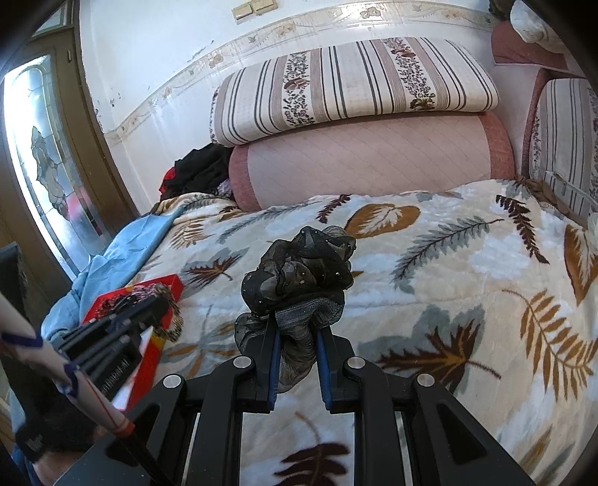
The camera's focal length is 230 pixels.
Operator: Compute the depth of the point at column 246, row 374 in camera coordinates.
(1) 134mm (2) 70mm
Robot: 2
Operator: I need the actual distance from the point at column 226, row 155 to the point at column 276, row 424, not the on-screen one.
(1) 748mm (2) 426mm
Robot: 1
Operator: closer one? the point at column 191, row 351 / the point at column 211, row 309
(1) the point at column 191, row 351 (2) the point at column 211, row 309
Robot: 1
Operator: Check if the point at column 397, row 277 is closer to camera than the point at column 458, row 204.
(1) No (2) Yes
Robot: 2
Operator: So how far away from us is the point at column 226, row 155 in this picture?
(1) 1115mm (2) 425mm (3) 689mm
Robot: 3
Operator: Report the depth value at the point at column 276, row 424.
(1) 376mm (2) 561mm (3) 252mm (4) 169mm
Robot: 4
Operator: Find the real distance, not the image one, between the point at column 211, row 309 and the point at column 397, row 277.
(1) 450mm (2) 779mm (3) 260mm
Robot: 3
